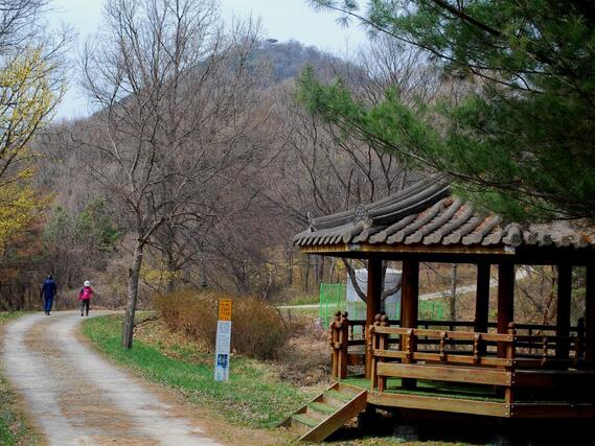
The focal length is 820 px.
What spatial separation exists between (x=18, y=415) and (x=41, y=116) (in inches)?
213

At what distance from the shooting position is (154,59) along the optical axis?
22815 mm

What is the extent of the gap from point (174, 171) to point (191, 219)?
2.52 metres

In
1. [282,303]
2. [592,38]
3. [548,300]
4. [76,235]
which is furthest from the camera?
[76,235]

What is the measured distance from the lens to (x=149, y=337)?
26131 mm

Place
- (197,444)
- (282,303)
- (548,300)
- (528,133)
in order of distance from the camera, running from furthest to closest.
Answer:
(282,303) > (548,300) > (197,444) > (528,133)

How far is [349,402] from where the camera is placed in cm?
1111

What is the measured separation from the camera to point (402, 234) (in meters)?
10.7

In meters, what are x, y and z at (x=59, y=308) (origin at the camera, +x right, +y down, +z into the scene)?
(-12.38, 4.45, 42.43)

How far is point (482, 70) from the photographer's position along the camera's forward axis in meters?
8.92

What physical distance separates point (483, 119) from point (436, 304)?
914 inches

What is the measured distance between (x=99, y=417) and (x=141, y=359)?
761 cm

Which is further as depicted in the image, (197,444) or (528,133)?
(197,444)

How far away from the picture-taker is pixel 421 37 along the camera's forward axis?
8846 mm

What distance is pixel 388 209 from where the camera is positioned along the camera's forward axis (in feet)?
37.5

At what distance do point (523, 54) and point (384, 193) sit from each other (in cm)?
1671

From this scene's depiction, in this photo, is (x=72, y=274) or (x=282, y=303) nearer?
(x=282, y=303)

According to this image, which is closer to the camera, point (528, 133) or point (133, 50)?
point (528, 133)

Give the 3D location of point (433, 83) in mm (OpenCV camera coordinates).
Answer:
(3590, -3701, 21531)

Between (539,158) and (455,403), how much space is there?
3.72m

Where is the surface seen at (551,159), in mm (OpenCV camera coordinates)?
(2557, -642, 8200)

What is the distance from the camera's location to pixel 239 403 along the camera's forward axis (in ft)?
45.5

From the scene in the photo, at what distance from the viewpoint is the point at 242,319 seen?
22.6 metres
